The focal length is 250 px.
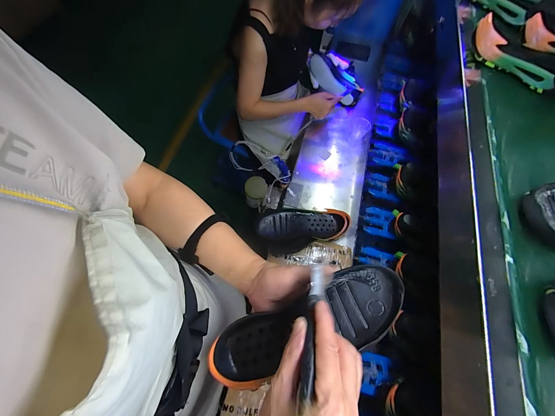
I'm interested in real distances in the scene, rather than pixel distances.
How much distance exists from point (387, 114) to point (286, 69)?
0.49m

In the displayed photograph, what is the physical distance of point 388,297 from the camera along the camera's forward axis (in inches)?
12.03

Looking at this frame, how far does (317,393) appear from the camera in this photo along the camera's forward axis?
7.89 inches

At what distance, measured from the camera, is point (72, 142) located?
20.3cm

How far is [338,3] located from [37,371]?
2.743 feet

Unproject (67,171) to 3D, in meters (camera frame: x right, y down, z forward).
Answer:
(-0.175, -0.031, 0.207)

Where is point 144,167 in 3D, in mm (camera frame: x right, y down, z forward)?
(-200, -61, 373)

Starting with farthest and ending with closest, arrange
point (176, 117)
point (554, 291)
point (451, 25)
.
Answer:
1. point (176, 117)
2. point (451, 25)
3. point (554, 291)

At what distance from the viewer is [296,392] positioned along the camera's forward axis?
0.21 meters

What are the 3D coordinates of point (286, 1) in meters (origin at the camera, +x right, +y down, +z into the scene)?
(0.022, -0.507, 0.606)

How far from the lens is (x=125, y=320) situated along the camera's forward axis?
16.9 centimetres

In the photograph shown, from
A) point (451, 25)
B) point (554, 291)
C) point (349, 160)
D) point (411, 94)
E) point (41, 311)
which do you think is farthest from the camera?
point (451, 25)

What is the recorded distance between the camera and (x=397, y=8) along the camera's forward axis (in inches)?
44.53

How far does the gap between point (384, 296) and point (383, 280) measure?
1.9 cm

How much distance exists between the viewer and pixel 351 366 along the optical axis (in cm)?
22.6

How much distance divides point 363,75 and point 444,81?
0.56 m

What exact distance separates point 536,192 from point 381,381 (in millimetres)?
554

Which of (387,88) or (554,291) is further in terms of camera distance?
(387,88)

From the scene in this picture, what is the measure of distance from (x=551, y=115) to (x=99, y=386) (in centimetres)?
76.5

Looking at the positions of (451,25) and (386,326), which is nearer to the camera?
(386,326)

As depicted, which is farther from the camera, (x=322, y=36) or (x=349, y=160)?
(x=322, y=36)

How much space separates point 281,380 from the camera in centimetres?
22.3

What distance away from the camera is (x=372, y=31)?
1.26 metres
